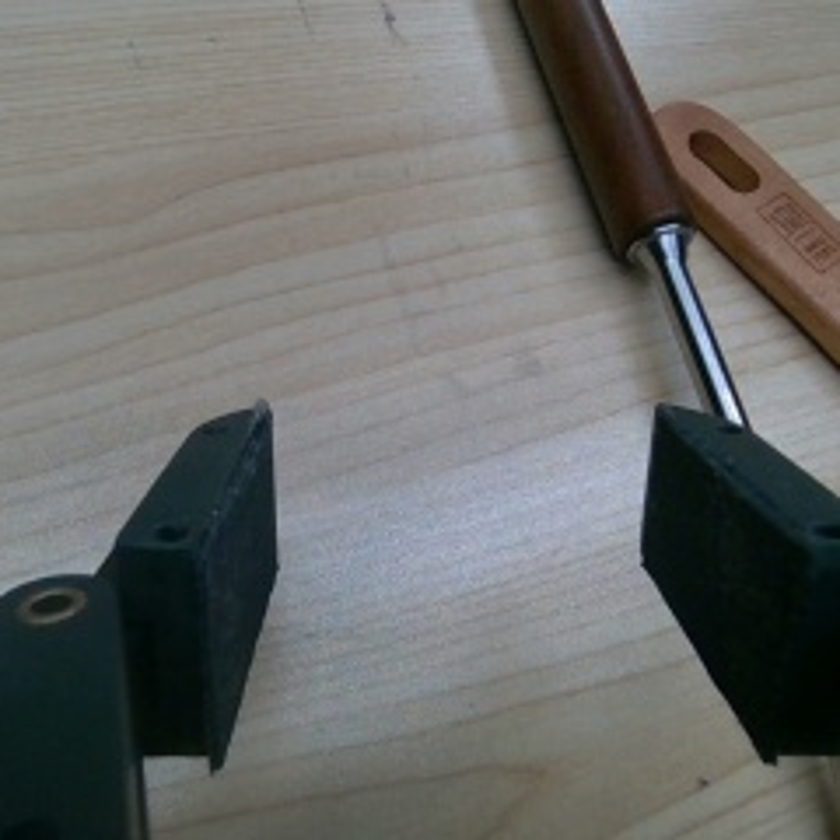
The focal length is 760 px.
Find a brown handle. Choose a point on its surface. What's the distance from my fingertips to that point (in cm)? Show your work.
Where the fingertips would meet: pixel (447, 470), depth: about 11.4 cm
Brown handle: pixel (607, 113), depth: about 16.7 cm
Forward = object depth - fingertip depth = 16.7 - 11.4 = 5.3 cm
Right of the fingertips: about 4.0 cm
Down from the fingertips: about -7.5 cm
Straight-line distance = sqrt(forward^2 + right^2 + down^2) = sqrt(5.3^2 + 4.0^2 + (-7.5)^2) = 10.0 cm
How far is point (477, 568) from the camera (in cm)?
13.8
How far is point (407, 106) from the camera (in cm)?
18.1
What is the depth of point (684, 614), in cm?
9.1
